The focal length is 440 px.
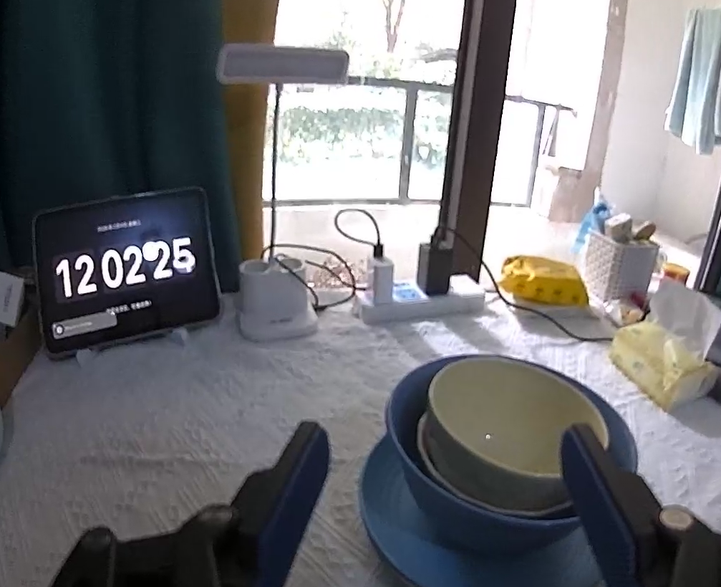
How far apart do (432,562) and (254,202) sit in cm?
49.2

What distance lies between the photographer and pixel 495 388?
11.37 inches

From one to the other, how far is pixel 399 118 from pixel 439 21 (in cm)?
53.5

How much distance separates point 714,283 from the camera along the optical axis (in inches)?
37.68

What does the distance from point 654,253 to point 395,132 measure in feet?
5.553

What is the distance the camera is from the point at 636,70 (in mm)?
1899

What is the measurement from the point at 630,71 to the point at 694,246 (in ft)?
3.587

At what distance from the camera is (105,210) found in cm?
49.0

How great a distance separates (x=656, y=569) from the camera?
0.189 feet

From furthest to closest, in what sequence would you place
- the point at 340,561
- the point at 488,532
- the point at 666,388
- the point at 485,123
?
the point at 485,123
the point at 666,388
the point at 340,561
the point at 488,532

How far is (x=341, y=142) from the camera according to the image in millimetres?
2074

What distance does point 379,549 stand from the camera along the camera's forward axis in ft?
0.762

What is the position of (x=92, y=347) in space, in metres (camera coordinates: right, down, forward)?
(-0.335, 0.059, 0.467)

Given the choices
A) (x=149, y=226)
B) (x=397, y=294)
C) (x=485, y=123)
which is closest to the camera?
(x=149, y=226)

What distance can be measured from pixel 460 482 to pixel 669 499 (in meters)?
0.233

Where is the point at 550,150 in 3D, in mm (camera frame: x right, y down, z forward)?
(1069, -852, 2275)

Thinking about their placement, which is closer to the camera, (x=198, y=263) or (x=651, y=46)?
(x=198, y=263)

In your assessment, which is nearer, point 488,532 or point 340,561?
point 488,532

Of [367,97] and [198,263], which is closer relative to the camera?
[198,263]

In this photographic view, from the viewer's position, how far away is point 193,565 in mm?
69

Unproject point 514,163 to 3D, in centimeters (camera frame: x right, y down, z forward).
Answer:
(84.3, -74.5, 229.2)

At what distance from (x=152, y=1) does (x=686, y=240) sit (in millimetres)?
2711

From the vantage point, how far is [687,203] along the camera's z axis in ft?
6.603
